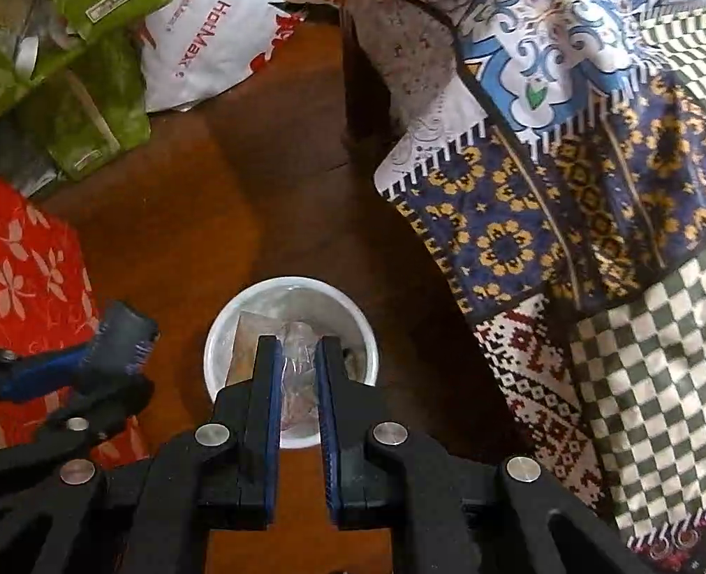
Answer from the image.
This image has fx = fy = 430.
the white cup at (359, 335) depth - 46.3 centimetres
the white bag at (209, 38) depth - 65.3 centimetres
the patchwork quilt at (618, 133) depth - 22.0 centimetres
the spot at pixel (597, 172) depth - 24.2 centimetres
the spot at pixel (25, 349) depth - 39.6 centimetres
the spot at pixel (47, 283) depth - 50.4 centimetres
